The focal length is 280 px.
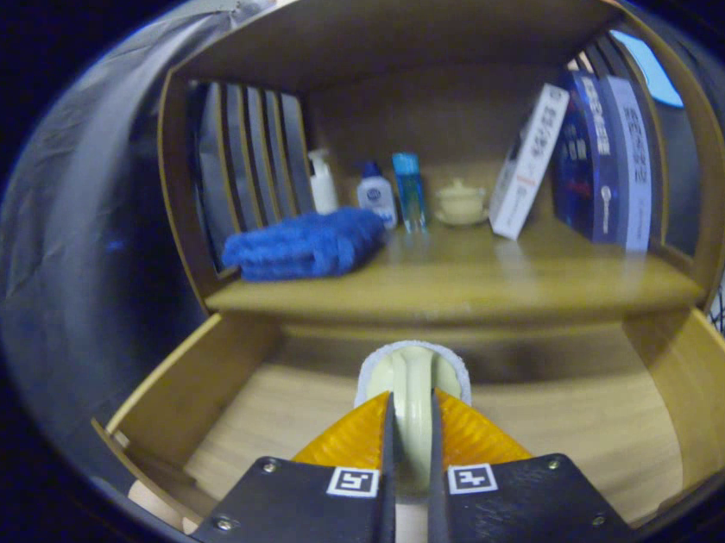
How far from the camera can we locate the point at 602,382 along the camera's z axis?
0.186 m

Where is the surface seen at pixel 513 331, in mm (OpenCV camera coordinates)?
(183, 84, 302)

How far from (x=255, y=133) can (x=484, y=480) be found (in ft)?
1.743

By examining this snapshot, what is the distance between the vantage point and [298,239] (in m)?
0.303

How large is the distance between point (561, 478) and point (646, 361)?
284mm

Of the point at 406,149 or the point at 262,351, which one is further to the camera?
the point at 406,149

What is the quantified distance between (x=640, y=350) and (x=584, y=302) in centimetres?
16.6

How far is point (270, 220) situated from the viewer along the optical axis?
0.445m

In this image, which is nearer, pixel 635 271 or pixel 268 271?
pixel 635 271

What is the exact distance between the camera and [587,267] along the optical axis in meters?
0.208

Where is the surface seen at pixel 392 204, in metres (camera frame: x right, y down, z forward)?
(0.049, -0.134, 0.479)

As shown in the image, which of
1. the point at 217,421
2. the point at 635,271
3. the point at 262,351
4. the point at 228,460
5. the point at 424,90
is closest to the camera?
the point at 635,271

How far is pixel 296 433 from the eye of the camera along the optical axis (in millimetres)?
235

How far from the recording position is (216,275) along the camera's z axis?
342 millimetres

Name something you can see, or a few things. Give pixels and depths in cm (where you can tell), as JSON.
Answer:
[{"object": "drawer", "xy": [614, 432], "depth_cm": 12.7}, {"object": "cream brush", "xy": [412, 378]}, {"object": "countertop", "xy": [459, 281], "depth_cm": 23.7}, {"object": "cabinet", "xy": [176, 190]}]

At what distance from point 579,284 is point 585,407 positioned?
0.136 metres

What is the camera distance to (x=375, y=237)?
0.362m

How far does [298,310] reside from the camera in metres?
0.256
